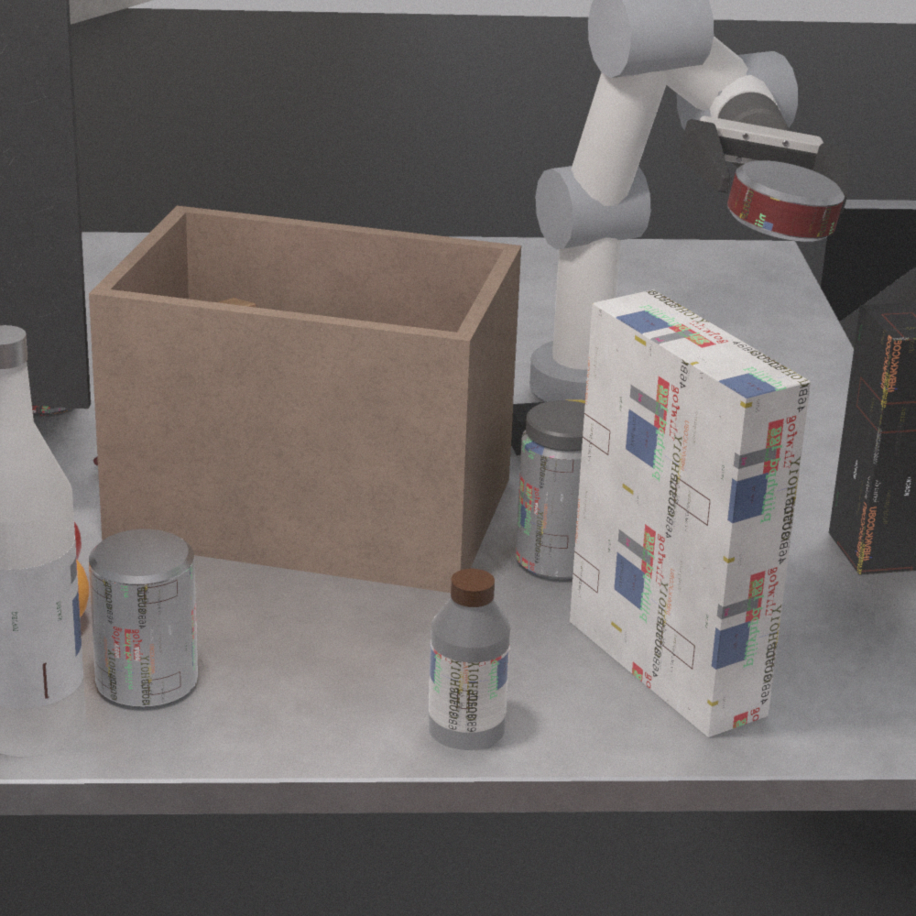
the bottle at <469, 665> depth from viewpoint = 1.39m.
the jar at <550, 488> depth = 1.59m.
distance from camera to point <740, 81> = 1.74m.
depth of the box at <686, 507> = 1.41m.
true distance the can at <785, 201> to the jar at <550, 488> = 0.29m.
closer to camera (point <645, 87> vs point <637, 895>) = Point <645, 87>.
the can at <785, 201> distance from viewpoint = 1.52m.
